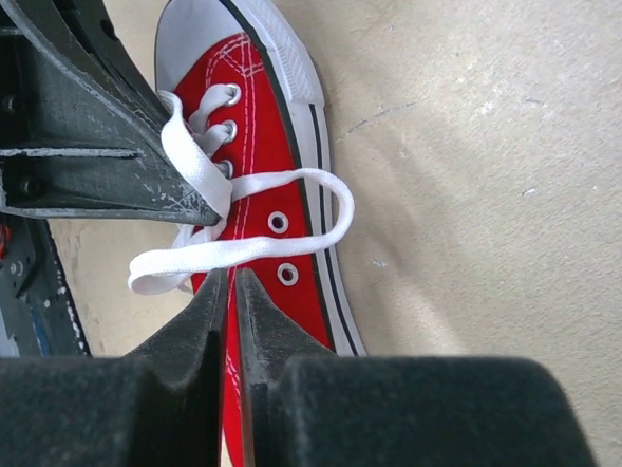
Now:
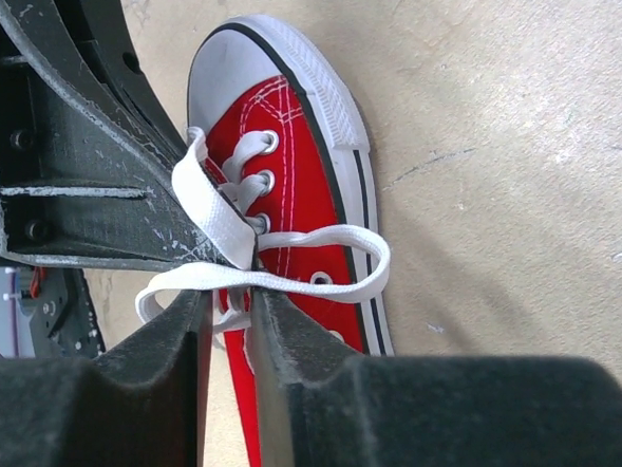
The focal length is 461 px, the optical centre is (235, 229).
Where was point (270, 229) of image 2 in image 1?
[233, 174]
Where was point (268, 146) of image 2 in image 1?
[231, 98]
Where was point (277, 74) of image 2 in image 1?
[239, 31]
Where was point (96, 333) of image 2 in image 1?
[65, 290]
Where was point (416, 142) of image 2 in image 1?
[366, 97]
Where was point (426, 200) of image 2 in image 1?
[373, 150]
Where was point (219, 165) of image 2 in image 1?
[186, 117]
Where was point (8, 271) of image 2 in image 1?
out of view
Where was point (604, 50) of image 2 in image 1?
[523, 14]
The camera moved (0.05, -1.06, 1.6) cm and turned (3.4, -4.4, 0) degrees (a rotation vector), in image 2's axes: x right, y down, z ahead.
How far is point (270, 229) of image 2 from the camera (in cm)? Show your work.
In image 1: (233, 174)
Lens distortion: small
With the camera's turn undone = (233, 174) rotated by (-3.4, 4.4, 0) degrees = (268, 201)
Shift in y = 201 - 229 = -28 px
Pixels from centre = 201 - 229 = -28 px
Depth = (focal length × move down - pixels from centre × move ahead) / shift = (461 × (-1.06) - (-28) × 1.6) / (-28) = (-488.66 - (-44.8)) / (-28) = -443.86 / (-28) = 15.9 cm
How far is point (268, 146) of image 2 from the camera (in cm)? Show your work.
In image 1: (231, 98)
Lens distortion: small
With the camera's turn undone = (231, 98) rotated by (-3.4, 4.4, 0) degrees = (266, 127)
Shift in y = 127 - 146 = -19 px
Pixels from centre = 127 - 229 = -102 px
Depth = (focal length × move down - pixels from centre × move ahead) / shift = (461 × (-1.06) - (-102) × 1.6) / (-19) = (-488.66 - (-163.2)) / (-19) = -325.46 / (-19) = 17.1 cm
